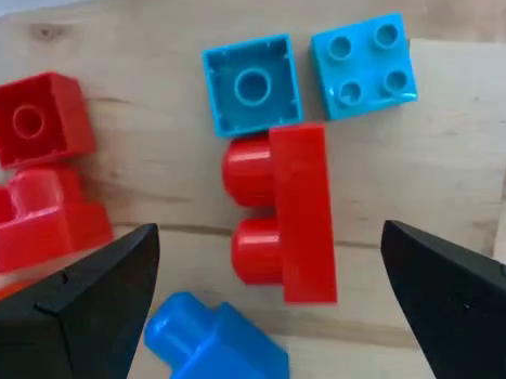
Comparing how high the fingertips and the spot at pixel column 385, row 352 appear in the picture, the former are higher.
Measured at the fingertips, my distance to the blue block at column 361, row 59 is 72 mm.
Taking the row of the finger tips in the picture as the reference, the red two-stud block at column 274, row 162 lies above it.
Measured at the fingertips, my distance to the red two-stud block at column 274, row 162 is 28 mm.
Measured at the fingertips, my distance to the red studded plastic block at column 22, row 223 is 98 mm.
